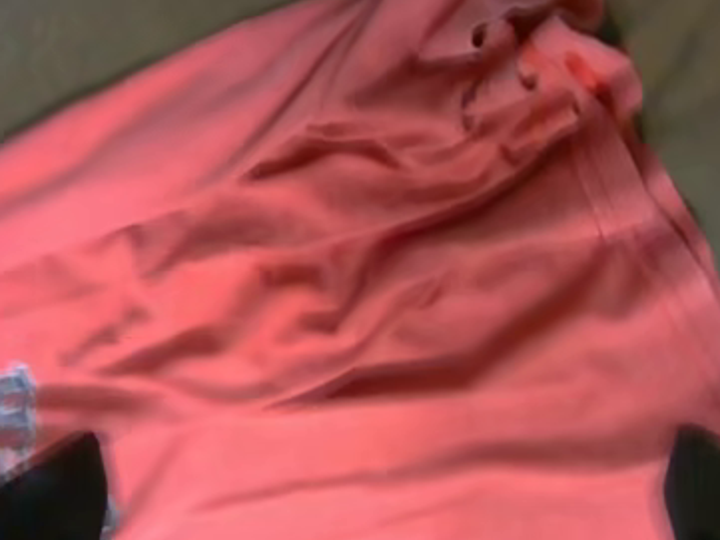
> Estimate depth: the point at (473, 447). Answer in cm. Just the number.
30
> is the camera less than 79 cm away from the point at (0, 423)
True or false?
True
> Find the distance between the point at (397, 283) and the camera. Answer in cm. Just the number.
29
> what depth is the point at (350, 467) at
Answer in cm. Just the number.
32
